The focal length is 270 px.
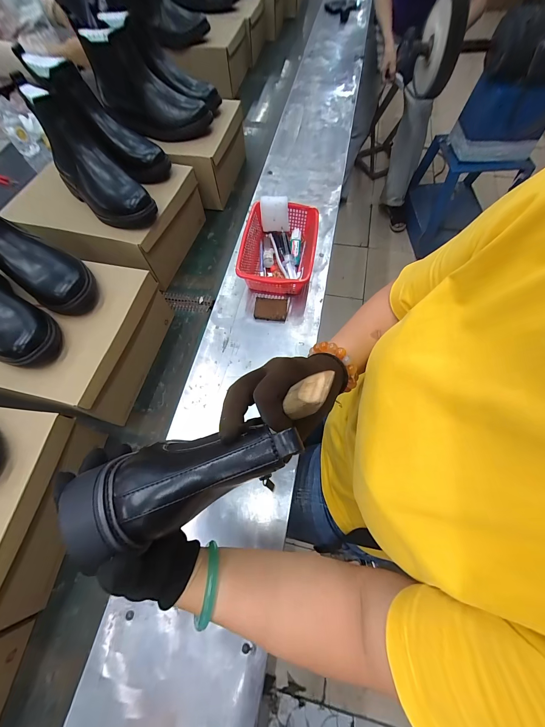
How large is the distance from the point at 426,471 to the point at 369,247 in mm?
1708

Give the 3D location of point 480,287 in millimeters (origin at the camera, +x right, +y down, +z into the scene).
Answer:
(160, -58, 211)

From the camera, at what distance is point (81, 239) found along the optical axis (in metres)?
0.536

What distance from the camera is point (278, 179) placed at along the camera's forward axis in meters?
0.746

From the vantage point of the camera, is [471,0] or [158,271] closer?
[158,271]

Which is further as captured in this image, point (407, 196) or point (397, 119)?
point (397, 119)

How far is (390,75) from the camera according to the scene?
1166 millimetres

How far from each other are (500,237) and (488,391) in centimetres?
10.9

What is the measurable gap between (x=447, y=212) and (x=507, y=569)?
1.926 m

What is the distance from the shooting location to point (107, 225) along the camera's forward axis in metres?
0.530

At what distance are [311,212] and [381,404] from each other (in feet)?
1.713

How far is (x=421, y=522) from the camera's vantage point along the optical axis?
19.1cm

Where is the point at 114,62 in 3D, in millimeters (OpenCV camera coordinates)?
(-321, -611, 556)

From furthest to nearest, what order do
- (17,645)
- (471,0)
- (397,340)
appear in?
(471,0) > (17,645) > (397,340)

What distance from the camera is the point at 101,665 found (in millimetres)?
352

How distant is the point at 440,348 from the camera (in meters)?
0.225

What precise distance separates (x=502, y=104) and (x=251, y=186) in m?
1.104

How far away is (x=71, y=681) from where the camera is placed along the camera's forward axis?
1.211 ft

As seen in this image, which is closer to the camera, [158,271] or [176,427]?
[176,427]

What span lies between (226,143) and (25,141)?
0.633 metres

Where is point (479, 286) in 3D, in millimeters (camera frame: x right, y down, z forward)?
(160, -59, 211)

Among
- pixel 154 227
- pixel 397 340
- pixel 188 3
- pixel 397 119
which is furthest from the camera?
pixel 397 119

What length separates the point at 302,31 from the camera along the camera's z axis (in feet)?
3.425
